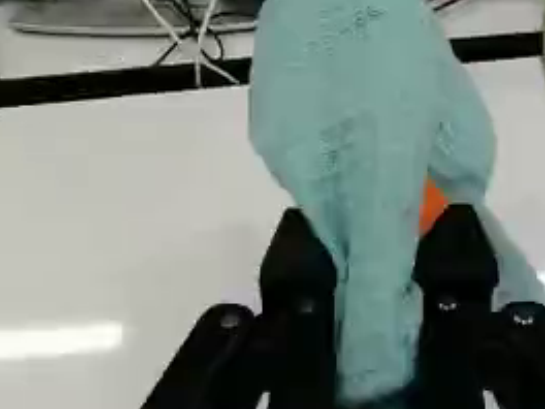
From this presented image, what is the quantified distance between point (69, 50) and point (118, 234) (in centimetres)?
19.4

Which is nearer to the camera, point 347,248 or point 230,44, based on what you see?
point 347,248

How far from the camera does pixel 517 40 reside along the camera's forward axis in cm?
38.0

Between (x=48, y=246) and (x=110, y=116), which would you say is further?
(x=110, y=116)

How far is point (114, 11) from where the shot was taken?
45.3 centimetres

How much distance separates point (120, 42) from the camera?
0.438m

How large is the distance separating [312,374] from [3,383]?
0.784 feet

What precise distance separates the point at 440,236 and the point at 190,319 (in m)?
0.200

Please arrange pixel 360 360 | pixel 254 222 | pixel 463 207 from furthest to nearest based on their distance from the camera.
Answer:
pixel 254 222, pixel 463 207, pixel 360 360

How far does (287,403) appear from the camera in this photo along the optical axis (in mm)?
114

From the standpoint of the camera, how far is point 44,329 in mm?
315

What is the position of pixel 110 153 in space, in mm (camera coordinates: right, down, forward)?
(-112, -39, 377)

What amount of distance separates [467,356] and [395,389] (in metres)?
0.018

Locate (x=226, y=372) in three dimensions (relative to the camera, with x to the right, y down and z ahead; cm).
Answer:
(-0.9, 3.8, 12.8)

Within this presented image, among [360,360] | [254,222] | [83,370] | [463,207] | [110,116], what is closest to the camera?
[360,360]

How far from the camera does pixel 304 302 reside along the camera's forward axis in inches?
5.24

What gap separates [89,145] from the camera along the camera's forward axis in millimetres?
384

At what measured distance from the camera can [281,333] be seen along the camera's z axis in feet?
0.425

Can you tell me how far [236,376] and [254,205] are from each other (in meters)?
0.208

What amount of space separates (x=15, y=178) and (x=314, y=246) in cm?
30.6

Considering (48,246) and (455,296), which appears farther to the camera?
(48,246)

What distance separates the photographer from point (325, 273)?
13.1 cm

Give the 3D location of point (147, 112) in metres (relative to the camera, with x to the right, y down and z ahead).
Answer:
(-0.093, -0.072, 0.395)
